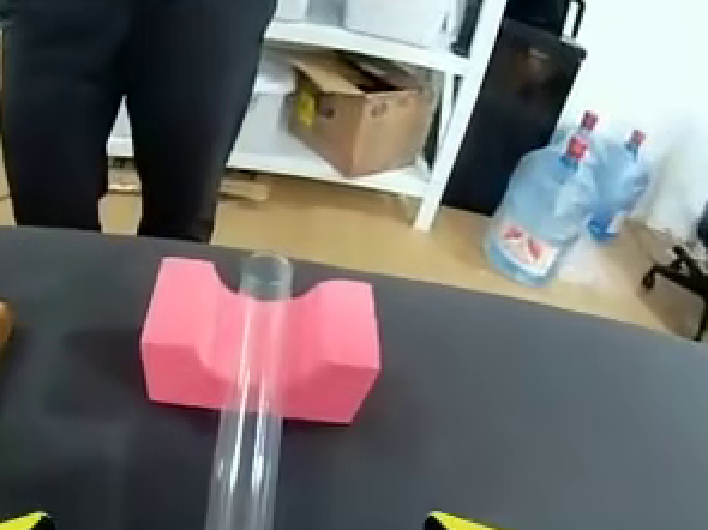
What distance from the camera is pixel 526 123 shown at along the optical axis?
1545 millimetres

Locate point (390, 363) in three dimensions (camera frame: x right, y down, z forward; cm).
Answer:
(1.6, 4.3, 22.0)

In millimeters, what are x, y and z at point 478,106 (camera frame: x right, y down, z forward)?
(400, -498, 1505)

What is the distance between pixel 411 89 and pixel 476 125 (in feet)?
0.93

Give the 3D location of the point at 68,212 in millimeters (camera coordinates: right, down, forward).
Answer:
(-410, -90, 657)

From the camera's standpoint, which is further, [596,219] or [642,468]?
[596,219]

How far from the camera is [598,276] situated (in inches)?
66.71

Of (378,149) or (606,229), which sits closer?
(378,149)

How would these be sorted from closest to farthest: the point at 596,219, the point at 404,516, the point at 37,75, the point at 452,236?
the point at 404,516 < the point at 37,75 < the point at 452,236 < the point at 596,219

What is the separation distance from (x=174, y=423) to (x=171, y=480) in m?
0.02

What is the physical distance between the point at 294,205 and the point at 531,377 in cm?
136.5

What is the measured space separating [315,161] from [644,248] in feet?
4.96

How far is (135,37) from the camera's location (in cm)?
52.5

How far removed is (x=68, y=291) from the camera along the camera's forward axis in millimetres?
205

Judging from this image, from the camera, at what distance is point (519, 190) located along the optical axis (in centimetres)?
145.5

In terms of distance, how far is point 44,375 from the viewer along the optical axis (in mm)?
171

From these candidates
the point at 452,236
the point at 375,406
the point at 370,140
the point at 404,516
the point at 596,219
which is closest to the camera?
the point at 404,516

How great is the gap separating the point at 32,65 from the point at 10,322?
0.48 meters

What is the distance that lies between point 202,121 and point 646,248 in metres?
2.03

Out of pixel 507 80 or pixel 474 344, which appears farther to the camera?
pixel 507 80

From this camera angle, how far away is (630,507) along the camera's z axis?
19.3cm

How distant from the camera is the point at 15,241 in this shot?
22.1 cm

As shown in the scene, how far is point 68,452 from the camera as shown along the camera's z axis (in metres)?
0.15
